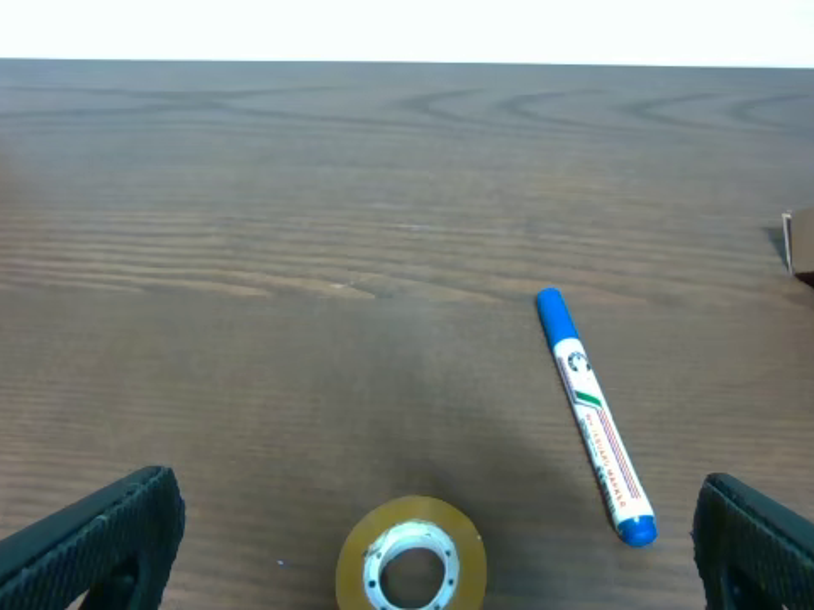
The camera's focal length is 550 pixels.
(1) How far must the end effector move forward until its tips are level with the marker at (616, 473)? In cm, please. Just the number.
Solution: 10.6
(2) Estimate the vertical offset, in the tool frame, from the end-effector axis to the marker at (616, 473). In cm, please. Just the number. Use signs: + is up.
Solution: -9.2
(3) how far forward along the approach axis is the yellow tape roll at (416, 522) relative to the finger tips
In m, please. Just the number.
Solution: 0.083
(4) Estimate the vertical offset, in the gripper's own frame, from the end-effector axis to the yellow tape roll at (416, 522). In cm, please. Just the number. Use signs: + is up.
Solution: -9.7
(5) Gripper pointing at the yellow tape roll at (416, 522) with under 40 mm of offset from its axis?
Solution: Nope
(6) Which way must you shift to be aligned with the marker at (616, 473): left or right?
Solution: right
